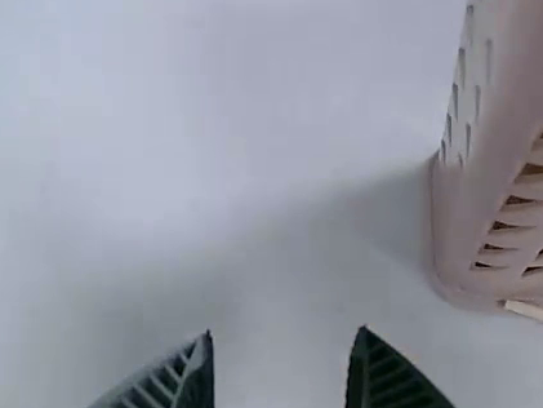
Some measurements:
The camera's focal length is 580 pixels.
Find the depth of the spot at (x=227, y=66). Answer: Looking through the camera, the spot at (x=227, y=66) is about 27.9cm away.
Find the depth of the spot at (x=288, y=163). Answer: Looking through the camera, the spot at (x=288, y=163) is about 25.1cm away.
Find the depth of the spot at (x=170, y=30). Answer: Looking through the camera, the spot at (x=170, y=30) is about 29.4cm away.
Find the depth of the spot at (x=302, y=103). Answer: Looking through the camera, the spot at (x=302, y=103) is about 26.3cm away.
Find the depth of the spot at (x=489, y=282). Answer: Looking through the camera, the spot at (x=489, y=282) is about 19.6cm away.
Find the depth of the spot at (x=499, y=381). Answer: Looking through the camera, the spot at (x=499, y=381) is about 20.0cm away.
